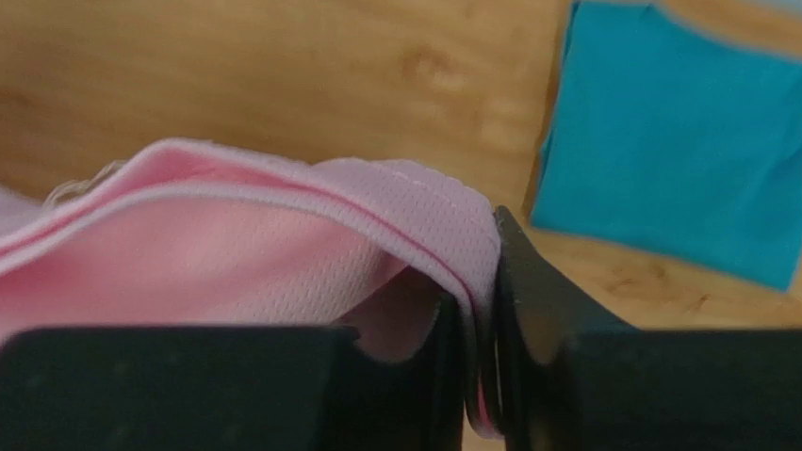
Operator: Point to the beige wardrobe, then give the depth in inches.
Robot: beige wardrobe not found
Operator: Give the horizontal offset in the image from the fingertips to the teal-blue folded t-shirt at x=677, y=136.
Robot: right 5.8 inches
